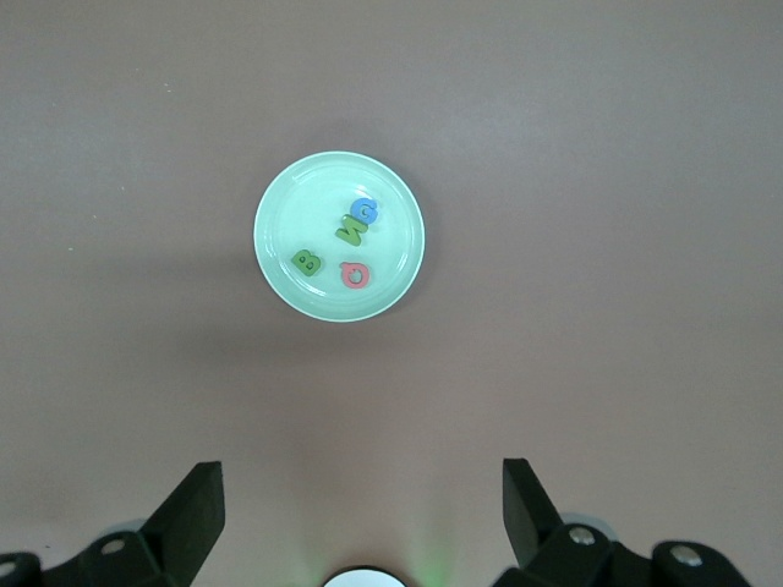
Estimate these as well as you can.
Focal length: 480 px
Question: Estimate the sideways and vertical offset of the green plate seen at (338, 235) from the gripper's line of sight. Round it.
Answer: To point right at the green plate seen at (338, 235), I need to shift 2 inches left and 3 inches up.

Question: if the hand moves 30 inches straight ahead, does it still fall short of the green plate seen at (338, 235)
Answer: No

